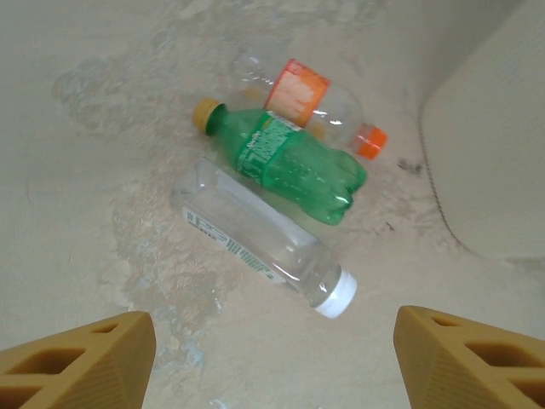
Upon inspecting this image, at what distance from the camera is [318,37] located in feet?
1.242

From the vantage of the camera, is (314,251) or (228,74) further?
(228,74)

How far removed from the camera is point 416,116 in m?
0.376

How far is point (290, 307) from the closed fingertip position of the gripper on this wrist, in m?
0.208

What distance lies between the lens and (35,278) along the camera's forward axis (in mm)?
260

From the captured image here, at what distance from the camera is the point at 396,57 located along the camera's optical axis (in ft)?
1.290

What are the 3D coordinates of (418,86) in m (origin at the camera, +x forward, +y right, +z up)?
(0.388, 0.176, 0.136)

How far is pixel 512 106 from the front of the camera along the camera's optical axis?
0.250 meters

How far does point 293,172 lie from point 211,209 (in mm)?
73

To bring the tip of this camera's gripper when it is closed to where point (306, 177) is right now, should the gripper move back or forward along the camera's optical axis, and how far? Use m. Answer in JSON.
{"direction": "forward", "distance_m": 0.175}

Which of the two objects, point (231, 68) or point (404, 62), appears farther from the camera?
point (404, 62)

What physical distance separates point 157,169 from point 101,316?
13.2 centimetres

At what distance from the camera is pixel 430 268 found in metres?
0.329

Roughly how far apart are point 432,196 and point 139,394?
1.121 feet

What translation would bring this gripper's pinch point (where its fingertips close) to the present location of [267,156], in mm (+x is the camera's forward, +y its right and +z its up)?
(174, -2, 71)

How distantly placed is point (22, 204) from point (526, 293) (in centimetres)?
48.8

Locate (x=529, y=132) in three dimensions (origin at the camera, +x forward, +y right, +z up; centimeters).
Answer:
(23.7, 18.8, 5.0)

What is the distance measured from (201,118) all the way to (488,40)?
258 mm

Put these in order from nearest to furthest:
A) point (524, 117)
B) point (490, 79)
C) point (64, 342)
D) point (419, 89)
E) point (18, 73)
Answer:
point (64, 342) → point (524, 117) → point (490, 79) → point (18, 73) → point (419, 89)

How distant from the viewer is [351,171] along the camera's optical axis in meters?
0.271

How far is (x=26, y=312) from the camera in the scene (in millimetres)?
253

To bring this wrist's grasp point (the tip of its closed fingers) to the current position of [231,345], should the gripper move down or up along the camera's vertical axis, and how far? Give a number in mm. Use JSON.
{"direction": "down", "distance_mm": 85}

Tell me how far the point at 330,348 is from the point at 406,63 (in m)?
0.331

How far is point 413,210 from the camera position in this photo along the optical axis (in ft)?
1.124

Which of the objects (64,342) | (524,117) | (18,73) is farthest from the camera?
(18,73)

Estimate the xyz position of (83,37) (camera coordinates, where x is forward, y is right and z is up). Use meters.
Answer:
(0.323, -0.182, 0.161)
